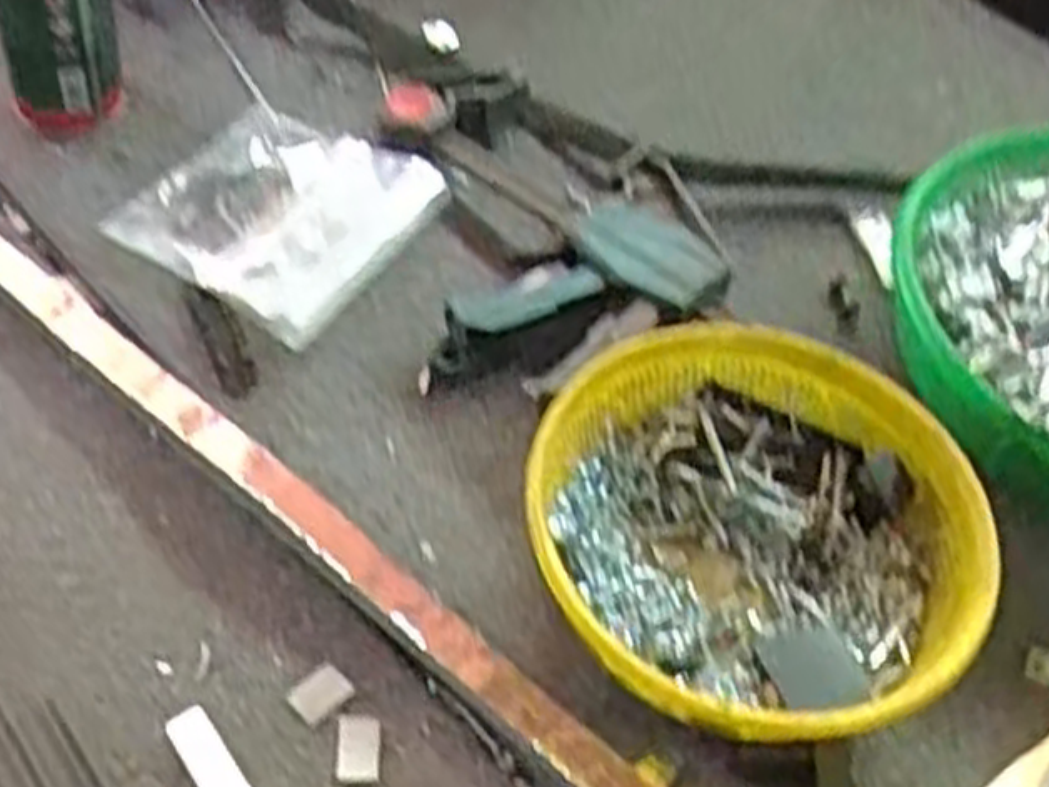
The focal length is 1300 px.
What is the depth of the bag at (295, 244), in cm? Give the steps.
Edges: (99, 226), (449, 191)
Real size: about 18.8 cm
Apparent size = sqrt((449 - 99)^2 + (226 - 191)^2) = 352 px
Depth = focal length * real size / apparent size = 1300 * 18.8 / 352 = 69.4 cm
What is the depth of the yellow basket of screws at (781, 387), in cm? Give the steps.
Edges: (528, 531), (998, 531)
Real size: about 19.9 cm
Apparent size = 998 - 528 = 470 px
Depth = focal length * real size / apparent size = 1300 * 19.9 / 470 = 55.0 cm
